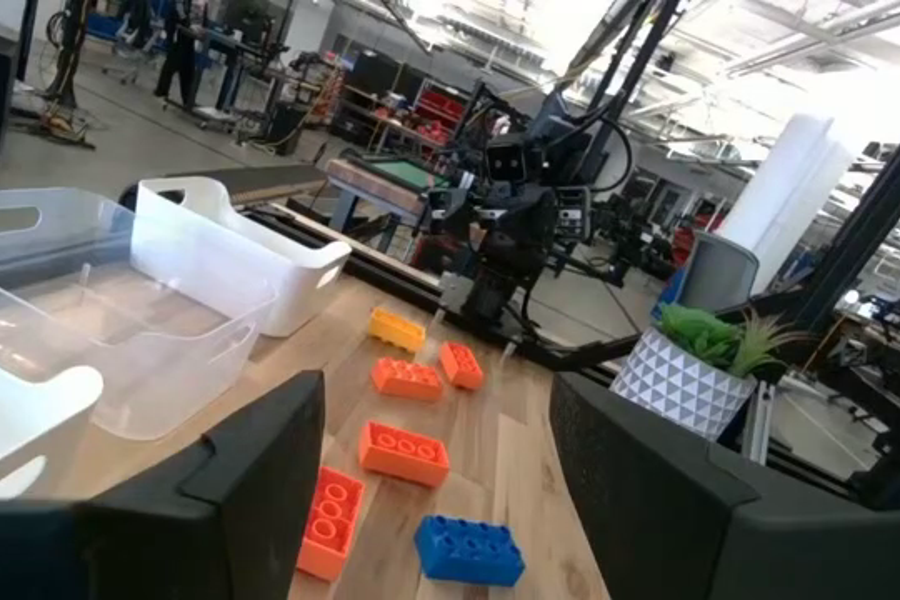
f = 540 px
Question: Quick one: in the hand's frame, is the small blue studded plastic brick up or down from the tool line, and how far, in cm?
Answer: Down 19.3 centimeters

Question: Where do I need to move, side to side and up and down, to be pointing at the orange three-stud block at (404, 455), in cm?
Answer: Left 0.7 centimeters and down 17.7 centimeters

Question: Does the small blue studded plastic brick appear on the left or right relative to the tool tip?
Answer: Right

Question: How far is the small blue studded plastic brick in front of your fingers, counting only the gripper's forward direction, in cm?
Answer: 15.8 centimeters

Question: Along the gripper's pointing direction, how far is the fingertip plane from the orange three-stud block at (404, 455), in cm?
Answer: 23.0 centimeters

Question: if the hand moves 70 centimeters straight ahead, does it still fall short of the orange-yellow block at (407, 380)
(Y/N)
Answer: N

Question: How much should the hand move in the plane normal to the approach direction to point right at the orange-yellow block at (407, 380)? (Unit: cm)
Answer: Left 0.3 centimeters and down 18.0 centimeters

